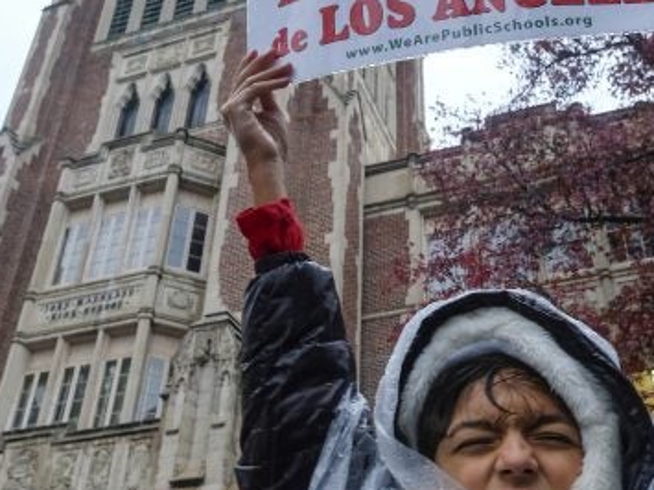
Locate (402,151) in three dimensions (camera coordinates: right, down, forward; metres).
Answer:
(2.26, -2.75, 23.68)

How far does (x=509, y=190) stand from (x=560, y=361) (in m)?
10.7

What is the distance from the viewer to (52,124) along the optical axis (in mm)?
21929

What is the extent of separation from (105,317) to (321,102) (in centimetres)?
675

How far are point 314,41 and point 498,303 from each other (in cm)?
151

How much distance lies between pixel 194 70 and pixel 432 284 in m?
10.5

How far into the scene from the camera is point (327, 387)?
5.33ft

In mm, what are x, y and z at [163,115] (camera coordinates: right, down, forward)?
(-4259, -3415, 21517)

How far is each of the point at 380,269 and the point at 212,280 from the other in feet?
12.0

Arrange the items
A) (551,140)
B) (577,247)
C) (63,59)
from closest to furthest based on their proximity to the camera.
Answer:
1. (577,247)
2. (551,140)
3. (63,59)

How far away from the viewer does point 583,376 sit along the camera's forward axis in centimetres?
151

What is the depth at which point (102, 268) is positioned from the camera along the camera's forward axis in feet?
58.2

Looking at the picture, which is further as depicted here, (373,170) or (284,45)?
(373,170)

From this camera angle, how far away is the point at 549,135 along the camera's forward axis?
13.2 metres

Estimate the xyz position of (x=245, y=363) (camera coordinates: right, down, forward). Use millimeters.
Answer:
(-166, 248, 1700)

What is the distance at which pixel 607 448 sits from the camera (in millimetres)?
1424

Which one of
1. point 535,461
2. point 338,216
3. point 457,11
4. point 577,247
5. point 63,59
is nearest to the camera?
point 535,461

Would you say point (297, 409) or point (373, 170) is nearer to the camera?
point (297, 409)

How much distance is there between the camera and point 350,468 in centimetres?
156

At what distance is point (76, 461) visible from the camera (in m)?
13.7

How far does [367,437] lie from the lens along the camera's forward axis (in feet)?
5.31

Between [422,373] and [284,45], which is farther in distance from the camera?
[284,45]

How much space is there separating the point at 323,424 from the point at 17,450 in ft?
45.8
